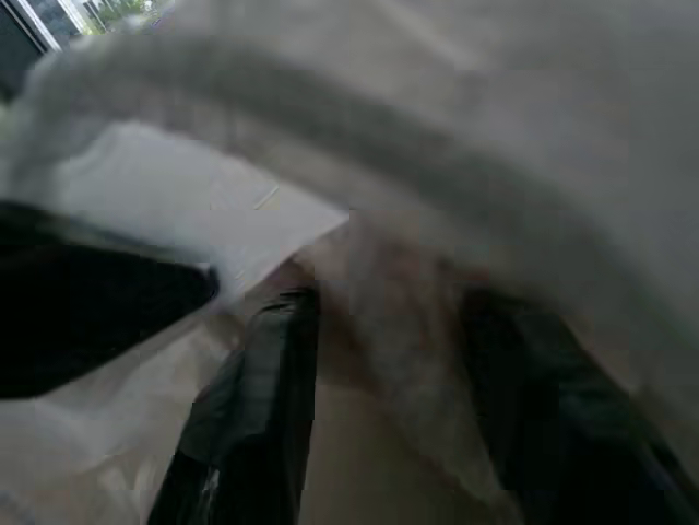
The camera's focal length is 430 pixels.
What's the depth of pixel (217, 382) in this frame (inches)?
Around 2.8 inches

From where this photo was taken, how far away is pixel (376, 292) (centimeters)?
Around 8.8 centimeters

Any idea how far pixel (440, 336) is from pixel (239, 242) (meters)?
Around 0.043 meters

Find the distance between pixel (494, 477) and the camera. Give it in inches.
Around 3.2 inches

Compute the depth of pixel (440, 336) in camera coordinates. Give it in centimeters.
Around 8.5 centimeters

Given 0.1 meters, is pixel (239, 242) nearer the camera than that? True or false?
True

